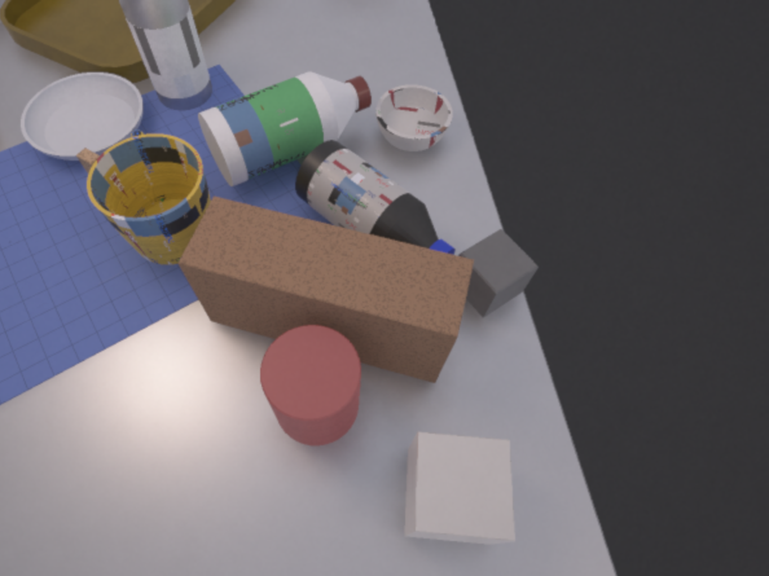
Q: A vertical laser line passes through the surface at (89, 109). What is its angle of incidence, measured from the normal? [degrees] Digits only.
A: 0
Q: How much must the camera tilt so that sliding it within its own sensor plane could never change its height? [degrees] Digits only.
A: 30
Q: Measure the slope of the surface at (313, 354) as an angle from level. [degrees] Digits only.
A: 0
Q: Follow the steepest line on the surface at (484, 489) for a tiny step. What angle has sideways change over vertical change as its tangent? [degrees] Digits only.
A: 90
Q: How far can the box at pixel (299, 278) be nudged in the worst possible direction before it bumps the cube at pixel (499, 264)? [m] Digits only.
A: 0.023
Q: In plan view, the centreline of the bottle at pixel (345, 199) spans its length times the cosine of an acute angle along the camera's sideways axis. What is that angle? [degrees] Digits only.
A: 42
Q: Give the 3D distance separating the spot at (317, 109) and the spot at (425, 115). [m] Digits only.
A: 0.130
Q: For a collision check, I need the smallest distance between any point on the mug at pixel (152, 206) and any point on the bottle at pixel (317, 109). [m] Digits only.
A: 0.022
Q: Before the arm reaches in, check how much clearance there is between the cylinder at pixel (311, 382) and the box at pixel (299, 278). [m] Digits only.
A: 0.009
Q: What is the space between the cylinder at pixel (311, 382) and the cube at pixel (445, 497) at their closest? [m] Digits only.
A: 0.044
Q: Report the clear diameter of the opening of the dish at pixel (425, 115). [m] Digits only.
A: 0.067
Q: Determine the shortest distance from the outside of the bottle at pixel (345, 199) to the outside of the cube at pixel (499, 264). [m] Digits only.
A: 0.006
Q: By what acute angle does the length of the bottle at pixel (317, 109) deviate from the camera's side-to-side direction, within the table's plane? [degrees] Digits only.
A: 32
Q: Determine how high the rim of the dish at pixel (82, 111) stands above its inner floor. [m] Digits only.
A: 0.016
